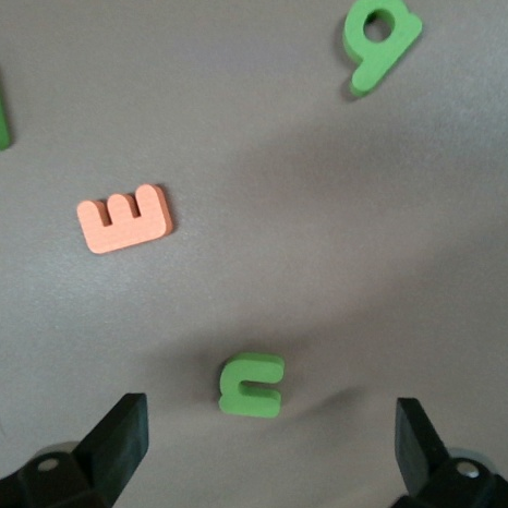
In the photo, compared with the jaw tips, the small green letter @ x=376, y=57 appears higher.
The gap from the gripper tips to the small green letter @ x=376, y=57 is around 6 in.
